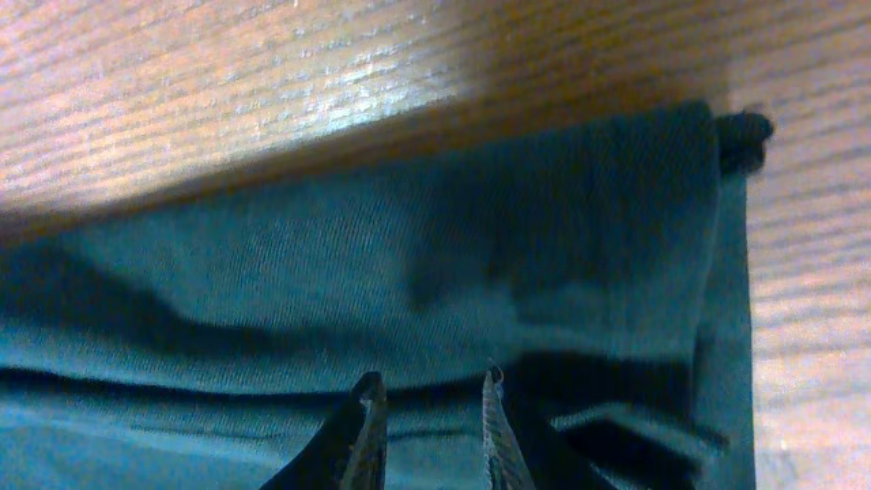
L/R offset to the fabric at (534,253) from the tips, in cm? Right: 2.3 centimetres
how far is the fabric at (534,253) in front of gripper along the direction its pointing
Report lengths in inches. 0.6 inches
